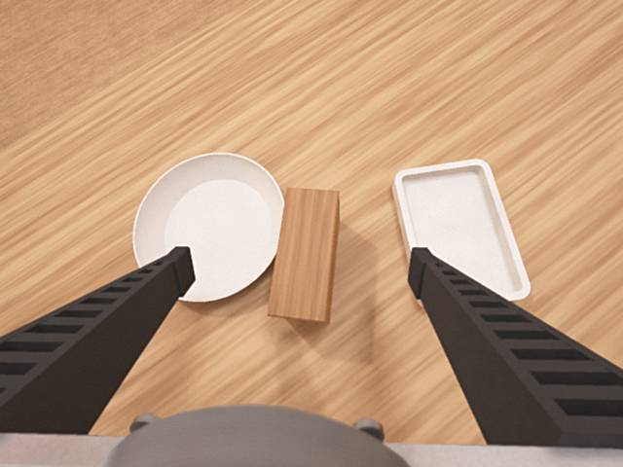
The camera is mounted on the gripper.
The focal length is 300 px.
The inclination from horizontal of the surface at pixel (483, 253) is 0°.
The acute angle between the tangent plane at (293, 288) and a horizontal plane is 0°.
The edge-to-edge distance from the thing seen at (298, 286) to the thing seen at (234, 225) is 0.2 inches.
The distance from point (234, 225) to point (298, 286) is 3.4 inches.
